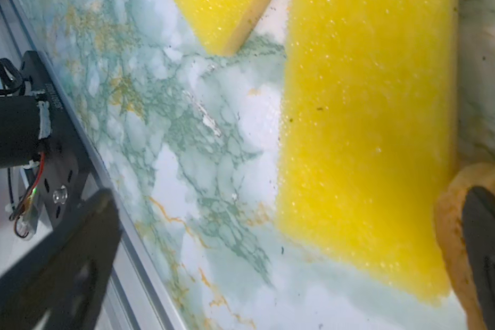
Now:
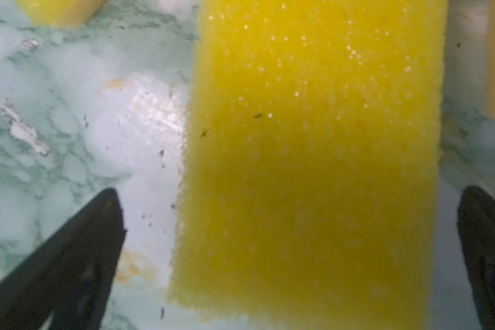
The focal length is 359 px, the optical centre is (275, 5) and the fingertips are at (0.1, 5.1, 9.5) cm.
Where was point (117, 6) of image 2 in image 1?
[252, 41]
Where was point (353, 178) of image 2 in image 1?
[379, 155]
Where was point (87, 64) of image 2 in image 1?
[238, 79]
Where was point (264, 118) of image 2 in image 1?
[323, 110]
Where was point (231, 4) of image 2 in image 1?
[303, 35]
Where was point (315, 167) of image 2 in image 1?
[355, 146]
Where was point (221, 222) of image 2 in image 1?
[302, 180]
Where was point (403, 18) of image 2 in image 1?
[410, 38]
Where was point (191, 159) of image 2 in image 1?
[284, 137]
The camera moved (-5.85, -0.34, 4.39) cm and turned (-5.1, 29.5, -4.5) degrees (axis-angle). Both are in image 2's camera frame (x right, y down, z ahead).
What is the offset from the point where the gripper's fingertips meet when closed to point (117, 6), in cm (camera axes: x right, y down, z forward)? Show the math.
Same point in image 1: (252, 41)
Lens distortion: small
With the camera's turn undone = (252, 41) rotated by (5.1, -29.5, 4.5) degrees = (39, 1)
Parallax in x = 39 - 117 = -78 px
Pixels from centre = 39 - 275 = -236 px
Depth = (focal length × move right - pixels from centre × move ahead) / parallax = (359 × (-5.85) - (-236) × 4.39) / (-78) = (-2100.15 - (-1036.04)) / (-78) = -1064.11 / (-78) = 13.6 cm
Right of the camera = (x - centre x) × depth / focal length = (117 - 275) × 13.6 / 359 = -6.0 cm
Down from the camera = (y - centre y) × depth / focal length = (6 - 5) × 13.6 / 359 = 0.0 cm
From the fingertips = (right, down, depth) - fingertips = (-6.0, 0.0, 13.6) - (0.1, 5.1, 9.5) = (-6.1, -5.1, 4.1) cm
Would the fingertips close on that exact spot? no
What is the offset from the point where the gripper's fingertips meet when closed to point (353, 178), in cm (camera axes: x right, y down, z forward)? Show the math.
Same point in image 1: (379, 155)
Lens distortion: small
With the camera's turn undone = (379, 155) rotated by (5.1, -29.5, 4.5) degrees = (179, 118)
Parallax in x = 179 - 353 = -174 px
Pixels from centre = 179 - 275 = -96 px
Depth = (focal length × move right - pixels from centre × move ahead) / parallax = (359 × (-5.85) - (-96) × 4.39) / (-174) = (-2100.15 - (-421.44)) / (-174) = -1678.71 / (-174) = 9.6 cm
Right of the camera ≈ 2.1 cm
Down from the camera ≈ 4.4 cm
From the fingertips = (right, down, depth) - fingertips = (2.1, 4.4, 9.6) - (0.1, 5.1, 9.5) = (2.0, -0.7, 0.1) cm
Would the fingertips close on that exact spot? maybe
